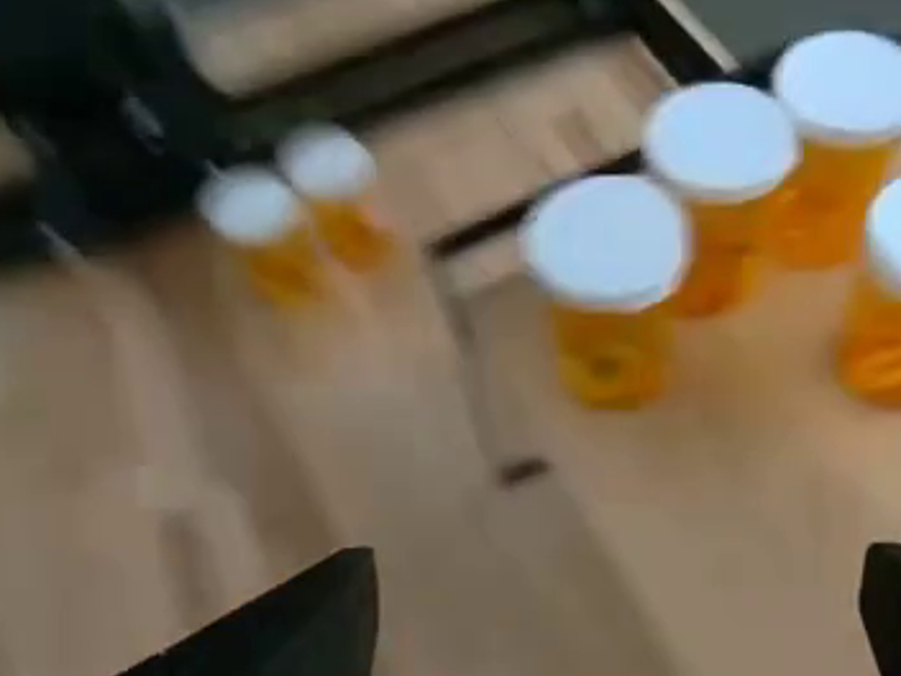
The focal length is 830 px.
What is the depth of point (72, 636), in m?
0.410
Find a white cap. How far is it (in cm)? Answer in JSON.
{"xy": [602, 231], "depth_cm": 22.9}
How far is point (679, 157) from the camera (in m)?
0.239
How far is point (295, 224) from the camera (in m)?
0.461
